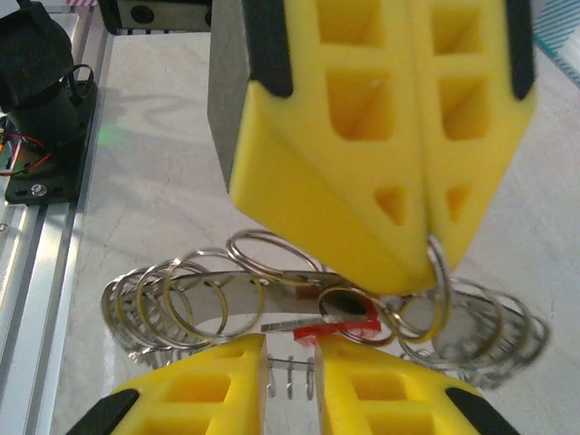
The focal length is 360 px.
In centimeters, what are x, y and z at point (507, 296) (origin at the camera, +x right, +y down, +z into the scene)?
(21.4, 7.6, 34.2)

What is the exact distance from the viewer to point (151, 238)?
1.176 feet

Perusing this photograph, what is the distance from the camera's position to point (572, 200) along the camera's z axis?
42.1 cm

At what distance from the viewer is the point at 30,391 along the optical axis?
276 millimetres

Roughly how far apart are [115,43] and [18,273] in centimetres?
38.3

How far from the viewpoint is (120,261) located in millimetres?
342

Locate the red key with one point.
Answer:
[340, 327]

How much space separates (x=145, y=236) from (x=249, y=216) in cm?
32.4

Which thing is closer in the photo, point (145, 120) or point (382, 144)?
point (382, 144)

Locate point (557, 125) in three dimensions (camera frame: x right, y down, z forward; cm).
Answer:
(38.3, -13.1, 49.7)

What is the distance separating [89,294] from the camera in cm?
32.2

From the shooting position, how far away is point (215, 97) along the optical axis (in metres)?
0.08

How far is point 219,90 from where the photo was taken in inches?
2.73

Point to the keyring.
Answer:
(227,304)

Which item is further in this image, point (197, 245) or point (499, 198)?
point (499, 198)

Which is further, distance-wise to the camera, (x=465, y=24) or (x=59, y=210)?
(x=59, y=210)

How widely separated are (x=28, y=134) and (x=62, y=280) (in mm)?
169

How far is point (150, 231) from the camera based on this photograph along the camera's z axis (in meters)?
0.36

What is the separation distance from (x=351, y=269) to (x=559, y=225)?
451 mm
